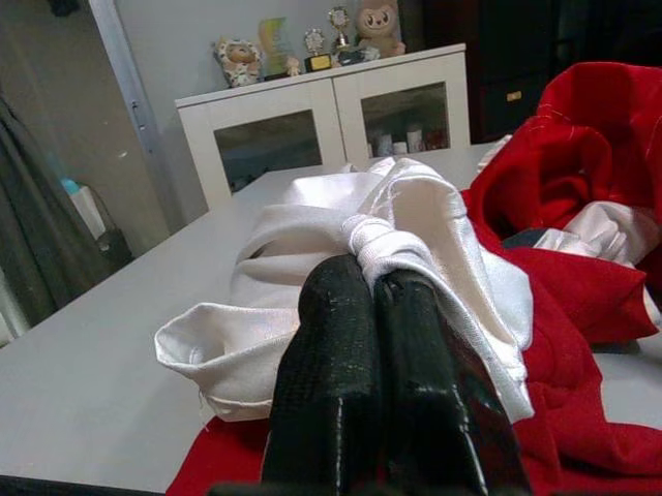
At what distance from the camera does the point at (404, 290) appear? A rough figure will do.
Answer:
The camera is 3 inches from the point at (404, 290).
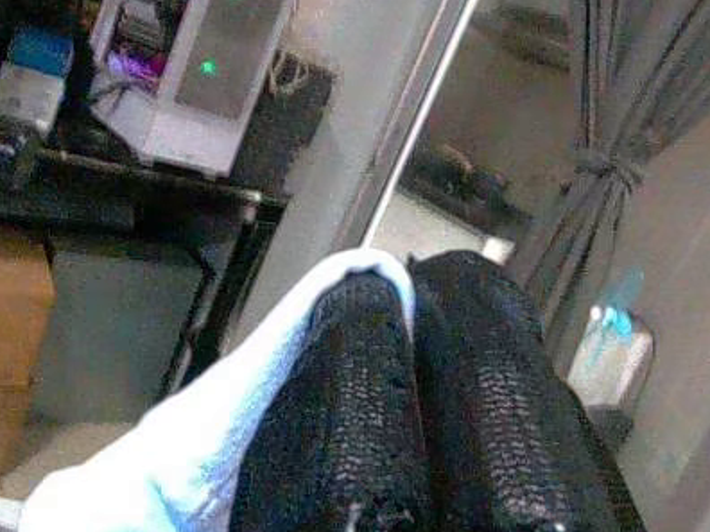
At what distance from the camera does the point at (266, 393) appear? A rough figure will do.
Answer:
The camera is 4 inches from the point at (266, 393).
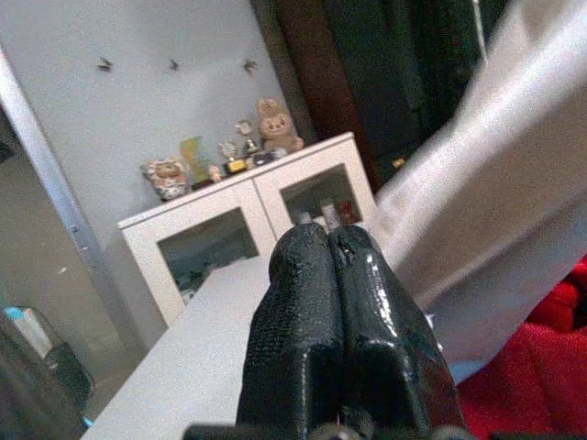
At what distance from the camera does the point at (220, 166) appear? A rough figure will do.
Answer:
The camera is 52 inches from the point at (220, 166).
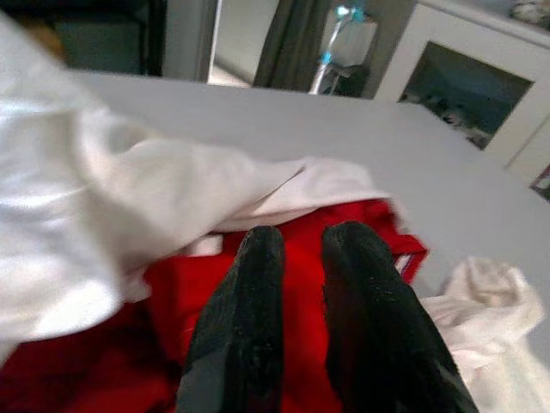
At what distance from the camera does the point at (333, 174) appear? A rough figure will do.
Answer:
The camera is 12 inches from the point at (333, 174).
